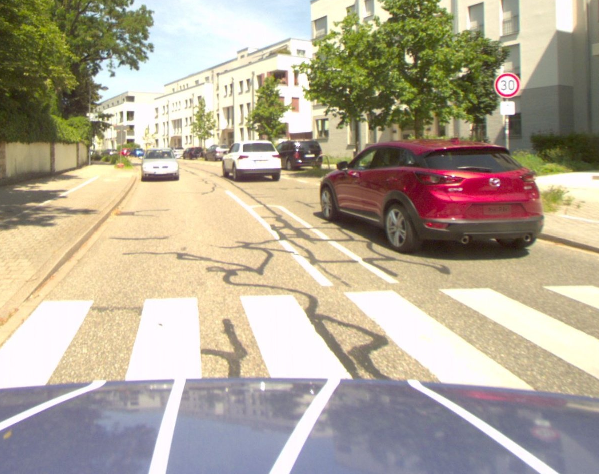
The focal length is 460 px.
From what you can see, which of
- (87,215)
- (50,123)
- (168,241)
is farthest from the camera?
(50,123)

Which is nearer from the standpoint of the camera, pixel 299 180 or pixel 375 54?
pixel 375 54

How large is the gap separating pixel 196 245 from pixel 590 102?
85.2ft

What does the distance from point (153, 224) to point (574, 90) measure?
2559 centimetres

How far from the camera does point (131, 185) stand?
16529mm

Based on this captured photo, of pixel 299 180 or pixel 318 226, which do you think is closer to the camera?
pixel 318 226

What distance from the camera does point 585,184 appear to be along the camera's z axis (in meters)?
16.3

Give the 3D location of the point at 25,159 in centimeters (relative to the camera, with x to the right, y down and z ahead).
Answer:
(-1038, -272, 1521)

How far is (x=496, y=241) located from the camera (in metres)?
5.62

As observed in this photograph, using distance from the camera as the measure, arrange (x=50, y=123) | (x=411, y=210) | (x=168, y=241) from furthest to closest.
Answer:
(x=50, y=123)
(x=168, y=241)
(x=411, y=210)

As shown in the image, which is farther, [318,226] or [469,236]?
[318,226]

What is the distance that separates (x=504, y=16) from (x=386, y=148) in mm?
10684

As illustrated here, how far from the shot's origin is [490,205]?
557cm

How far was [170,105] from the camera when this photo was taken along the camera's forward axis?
72.4 metres

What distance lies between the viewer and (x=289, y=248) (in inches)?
293

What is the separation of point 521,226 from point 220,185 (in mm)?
13049

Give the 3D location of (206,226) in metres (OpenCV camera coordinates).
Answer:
(-1.89, -0.17, 9.01)

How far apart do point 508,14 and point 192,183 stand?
20.9 meters

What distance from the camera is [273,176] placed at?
56.0 ft

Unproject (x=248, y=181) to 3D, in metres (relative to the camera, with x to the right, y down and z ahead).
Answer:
(-2.23, -2.25, 19.00)

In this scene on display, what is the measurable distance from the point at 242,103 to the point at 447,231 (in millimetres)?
51351

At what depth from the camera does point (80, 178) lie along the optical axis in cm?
1902

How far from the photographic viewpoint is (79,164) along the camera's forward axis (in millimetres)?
24347
